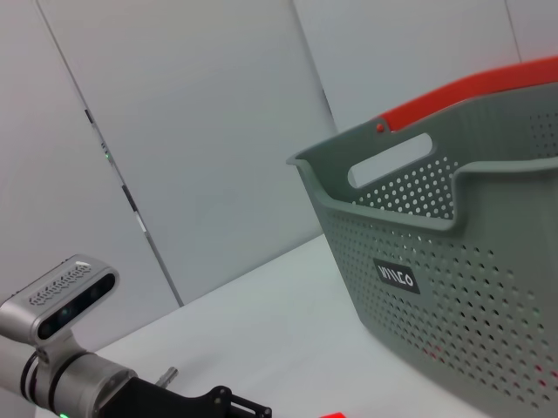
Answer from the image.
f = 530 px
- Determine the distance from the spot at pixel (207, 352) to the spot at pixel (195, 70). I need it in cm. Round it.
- 44 centimeters
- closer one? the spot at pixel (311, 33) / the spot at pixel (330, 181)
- the spot at pixel (330, 181)
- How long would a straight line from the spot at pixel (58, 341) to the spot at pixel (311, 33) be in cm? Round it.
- 65 centimeters
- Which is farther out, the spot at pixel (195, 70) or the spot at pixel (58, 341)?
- the spot at pixel (195, 70)
